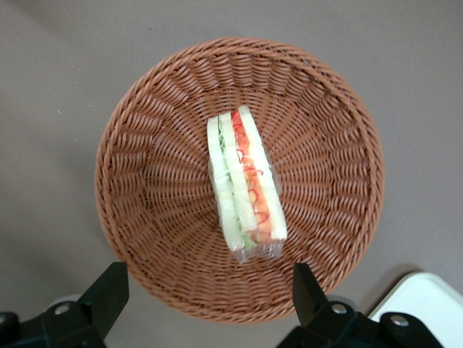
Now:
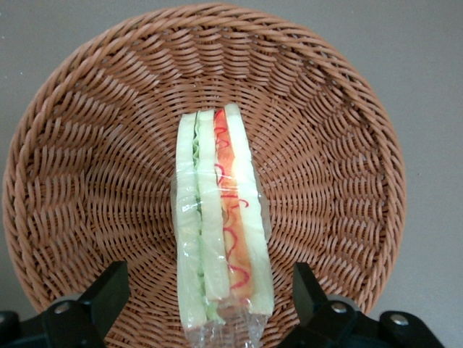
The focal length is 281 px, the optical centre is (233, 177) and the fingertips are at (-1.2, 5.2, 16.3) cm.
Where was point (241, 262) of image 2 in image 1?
[262, 208]
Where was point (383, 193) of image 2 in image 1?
[365, 157]
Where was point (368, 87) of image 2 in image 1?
[341, 79]
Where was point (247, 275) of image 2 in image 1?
[267, 215]
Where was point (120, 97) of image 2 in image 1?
[162, 112]
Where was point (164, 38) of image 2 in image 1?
[190, 66]
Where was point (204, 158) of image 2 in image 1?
[228, 146]
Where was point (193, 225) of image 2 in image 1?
[228, 189]
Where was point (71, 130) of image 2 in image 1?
[132, 140]
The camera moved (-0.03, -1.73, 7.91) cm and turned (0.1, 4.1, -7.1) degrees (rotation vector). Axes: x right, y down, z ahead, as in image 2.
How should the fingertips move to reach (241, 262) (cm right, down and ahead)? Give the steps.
Same point in image 1: (262, 208)
Lens distortion: small
Without the rotation = (262, 208) rotated by (-0.1, -4.1, 7.1) degrees = (238, 210)
Parallax in y = 210 - 262 = -52 px
Pixels from centre = 210 - 177 = 33 px
Depth = (focal length · move down - pixels from centre · move ahead) / parallax = (281 · (-1.73) - 33 · 7.91) / (-52) = (-486.13 - 261.03) / (-52) = -747.16 / (-52) = 14.4 cm
Right of the camera = (x - centre x) · depth / focal length = (241 - 233) · 14.4 / 281 = 0.4 cm
Down from the camera = (y - centre y) · depth / focal length = (262 - 177) · 14.4 / 281 = 4.4 cm
From the fingertips = (right, down, depth) - fingertips = (0.4, 4.4, 14.4) - (-1.2, 5.2, 16.3) = (1.6, -0.8, -1.9) cm
Would the fingertips close on that exact spot? maybe
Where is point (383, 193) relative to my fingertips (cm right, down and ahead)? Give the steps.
Same point in image 1: (365, 157)
Lens distortion: small
Without the rotation = (365, 157) rotated by (-0.1, -4.1, 7.1) degrees = (343, 173)
Parallax in x = 343 - 383 = -40 px
Pixels from centre = 343 - 233 = 110 px
Depth = (focal length · move right - pixels from centre · move ahead) / parallax = (281 · (-0.03) - 110 · 7.91) / (-40) = (-8.43 - 870.1) / (-40) = -878.53 / (-40) = 22.0 cm
Right of the camera = (x - centre x) · depth / focal length = (383 - 233) · 22.0 / 281 = 11.7 cm
Down from the camera = (y - centre y) · depth / focal length = (193 - 177) · 22.0 / 281 = 1.3 cm
From the fingertips = (right, down, depth) - fingertips = (11.7, 1.3, 22.0) - (-1.2, 5.2, 16.3) = (12.9, -3.9, 5.7) cm
Would the fingertips close on that exact spot? no
